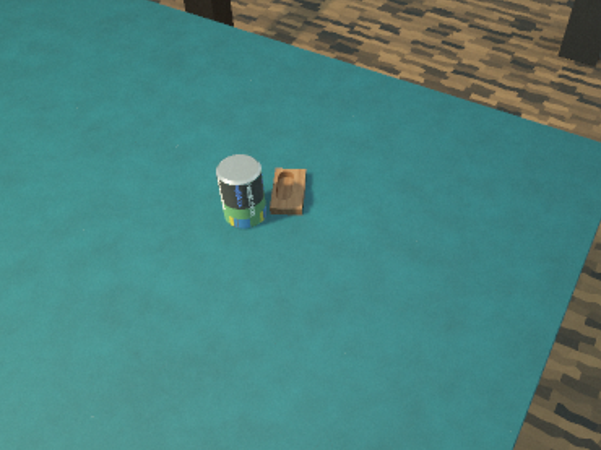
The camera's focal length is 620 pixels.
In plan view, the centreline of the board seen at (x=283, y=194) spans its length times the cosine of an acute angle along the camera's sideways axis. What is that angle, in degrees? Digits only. 86
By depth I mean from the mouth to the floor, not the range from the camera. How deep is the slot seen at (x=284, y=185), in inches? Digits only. 0.6
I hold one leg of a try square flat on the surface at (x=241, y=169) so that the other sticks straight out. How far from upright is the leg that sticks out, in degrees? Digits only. 0
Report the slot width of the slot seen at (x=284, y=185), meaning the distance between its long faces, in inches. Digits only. 1.1
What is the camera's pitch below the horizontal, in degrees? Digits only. 46
